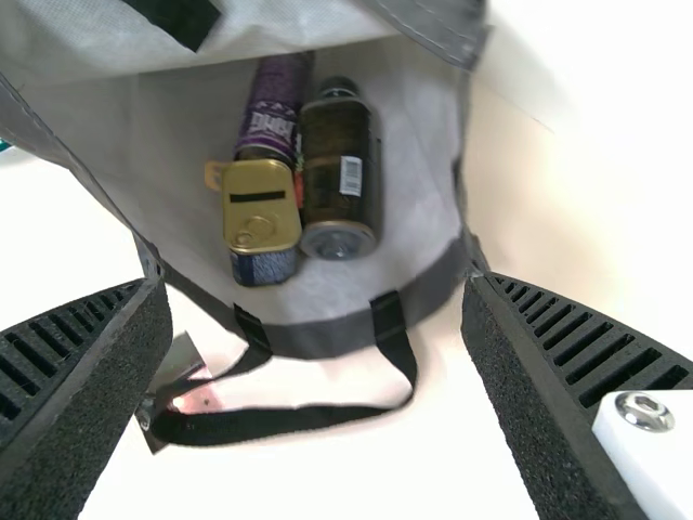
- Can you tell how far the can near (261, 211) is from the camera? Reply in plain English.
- Maybe 324 mm.
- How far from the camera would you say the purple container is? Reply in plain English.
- I'd estimate 384 mm.
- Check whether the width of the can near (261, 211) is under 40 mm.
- No.
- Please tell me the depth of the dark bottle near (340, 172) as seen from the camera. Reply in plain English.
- Estimated at 320 mm.
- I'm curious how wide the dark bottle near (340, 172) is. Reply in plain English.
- Approximately 55 mm.
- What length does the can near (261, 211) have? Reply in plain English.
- I'd put the can near (261, 211) at 101 mm.
